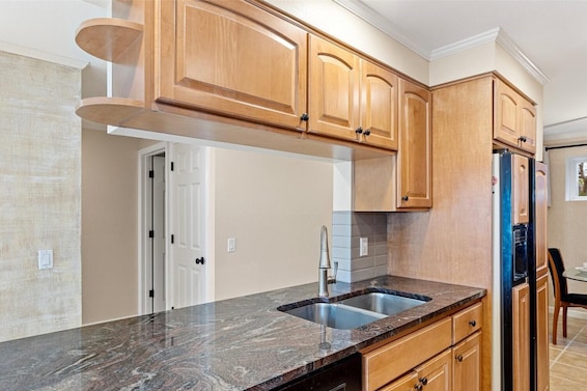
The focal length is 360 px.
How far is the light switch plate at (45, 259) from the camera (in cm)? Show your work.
Opposite edges: (45, 249), (45, 269)
Real span: about 14.1 cm
Span in pixels = 269 - 249 = 20 px
Distance from the camera = focal length * real span / span in pixels = 360 * 14.1 / 20 = 253.8 cm
